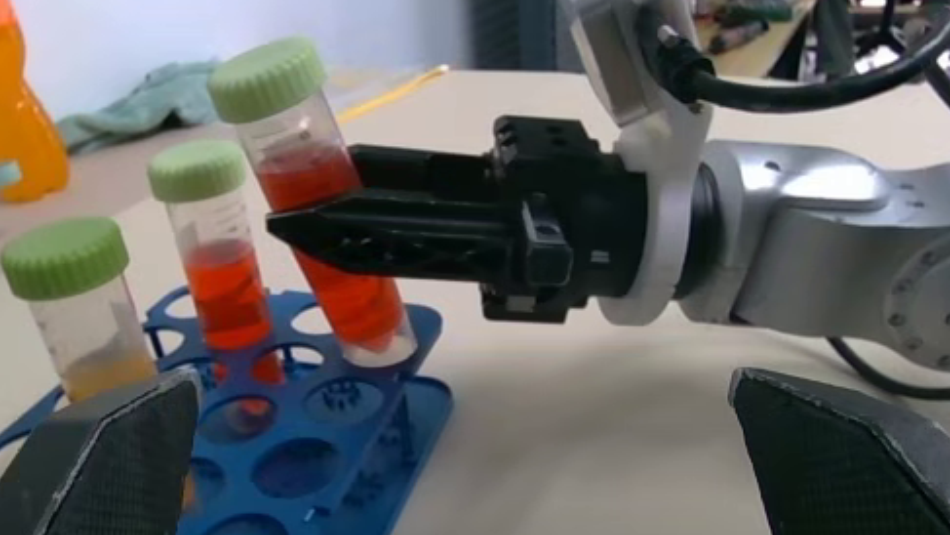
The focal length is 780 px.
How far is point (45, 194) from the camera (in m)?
0.654
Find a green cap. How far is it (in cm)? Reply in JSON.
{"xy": [266, 81], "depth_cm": 21.8}
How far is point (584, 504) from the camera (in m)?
0.274
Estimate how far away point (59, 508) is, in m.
0.065
